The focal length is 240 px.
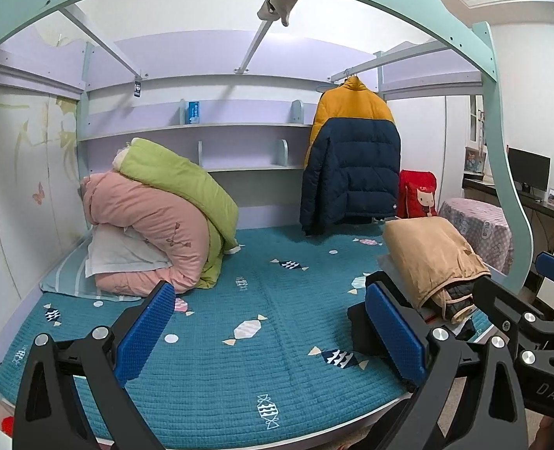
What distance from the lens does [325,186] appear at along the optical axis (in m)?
1.09

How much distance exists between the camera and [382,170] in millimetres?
1140

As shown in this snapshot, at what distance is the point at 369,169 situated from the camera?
1.15 m

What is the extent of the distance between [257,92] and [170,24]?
26.98 inches

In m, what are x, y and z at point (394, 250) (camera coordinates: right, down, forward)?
(0.280, 0.061, 0.521)

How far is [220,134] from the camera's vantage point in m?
1.18

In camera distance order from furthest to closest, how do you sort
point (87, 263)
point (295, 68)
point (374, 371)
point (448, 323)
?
point (295, 68), point (87, 263), point (374, 371), point (448, 323)

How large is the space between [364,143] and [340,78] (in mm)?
421

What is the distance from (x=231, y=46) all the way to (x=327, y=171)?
85.7 centimetres

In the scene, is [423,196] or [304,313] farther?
[423,196]

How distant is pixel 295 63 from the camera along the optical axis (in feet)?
3.76

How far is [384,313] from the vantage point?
9.3 cm

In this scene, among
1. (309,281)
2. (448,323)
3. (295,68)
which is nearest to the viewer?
(448,323)

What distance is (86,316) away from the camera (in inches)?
22.98

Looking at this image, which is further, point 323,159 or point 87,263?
point 323,159

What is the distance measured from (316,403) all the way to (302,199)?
0.90 metres

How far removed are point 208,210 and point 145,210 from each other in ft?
0.80

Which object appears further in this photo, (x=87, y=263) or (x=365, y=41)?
(x=365, y=41)

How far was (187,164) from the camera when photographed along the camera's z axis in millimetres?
941

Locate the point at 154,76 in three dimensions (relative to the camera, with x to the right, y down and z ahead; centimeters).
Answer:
(-64.1, -77.7, 96.4)

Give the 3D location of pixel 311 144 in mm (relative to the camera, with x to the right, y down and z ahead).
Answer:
(159, -368, 1057)

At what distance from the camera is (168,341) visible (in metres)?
0.59

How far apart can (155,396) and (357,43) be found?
196.3cm
